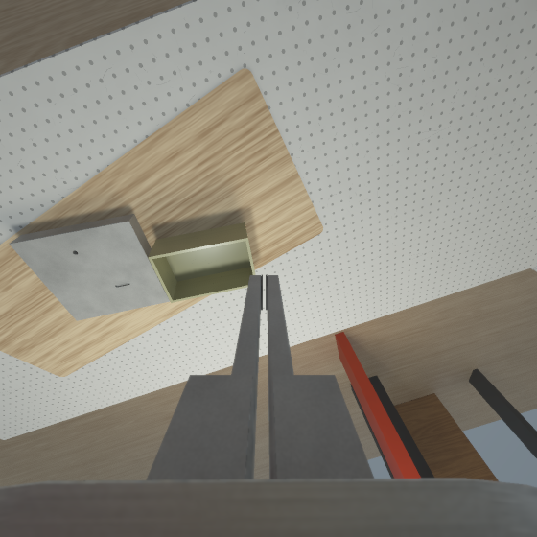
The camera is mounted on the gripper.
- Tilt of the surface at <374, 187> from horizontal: 0 degrees
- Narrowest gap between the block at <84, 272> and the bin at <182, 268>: 1.2 cm
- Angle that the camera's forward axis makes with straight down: 36 degrees
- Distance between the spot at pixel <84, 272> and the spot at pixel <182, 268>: 13.8 cm
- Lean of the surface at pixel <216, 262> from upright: 90 degrees
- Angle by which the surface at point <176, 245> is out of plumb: 0 degrees
